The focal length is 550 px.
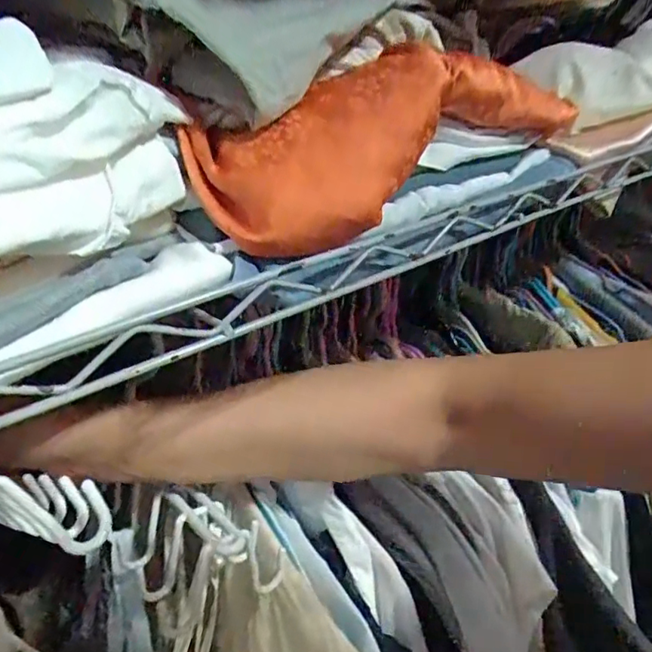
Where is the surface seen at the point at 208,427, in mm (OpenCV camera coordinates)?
(-72, 62, 334)

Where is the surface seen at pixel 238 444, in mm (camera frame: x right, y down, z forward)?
(-54, 73, 337)

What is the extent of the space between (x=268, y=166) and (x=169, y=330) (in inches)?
3.54

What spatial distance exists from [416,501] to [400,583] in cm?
6.3

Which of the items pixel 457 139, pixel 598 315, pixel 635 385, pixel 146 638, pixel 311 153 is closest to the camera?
pixel 311 153

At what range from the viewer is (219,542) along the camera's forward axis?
322 mm

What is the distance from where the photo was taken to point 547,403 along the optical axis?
31.5 centimetres

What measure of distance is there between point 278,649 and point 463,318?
358 millimetres

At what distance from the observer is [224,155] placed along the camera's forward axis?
26.1 cm

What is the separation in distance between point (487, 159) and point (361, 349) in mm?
243

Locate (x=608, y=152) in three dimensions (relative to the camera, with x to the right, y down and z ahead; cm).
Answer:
(19.2, -11.8, 37.2)

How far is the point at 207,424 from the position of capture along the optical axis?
33.4 cm

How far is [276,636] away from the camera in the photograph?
370mm

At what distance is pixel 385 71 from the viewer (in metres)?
0.269

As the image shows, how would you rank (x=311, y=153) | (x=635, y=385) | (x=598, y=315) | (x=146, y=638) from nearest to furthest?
(x=311, y=153)
(x=635, y=385)
(x=146, y=638)
(x=598, y=315)

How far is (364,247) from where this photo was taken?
0.865ft

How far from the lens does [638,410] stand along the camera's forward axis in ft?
0.966

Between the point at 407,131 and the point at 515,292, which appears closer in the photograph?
the point at 407,131

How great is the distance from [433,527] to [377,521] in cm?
4.4

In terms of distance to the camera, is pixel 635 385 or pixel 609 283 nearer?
pixel 635 385

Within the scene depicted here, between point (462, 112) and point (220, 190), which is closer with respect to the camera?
point (220, 190)

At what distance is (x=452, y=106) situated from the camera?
1.010 feet

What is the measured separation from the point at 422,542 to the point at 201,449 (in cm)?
19.5
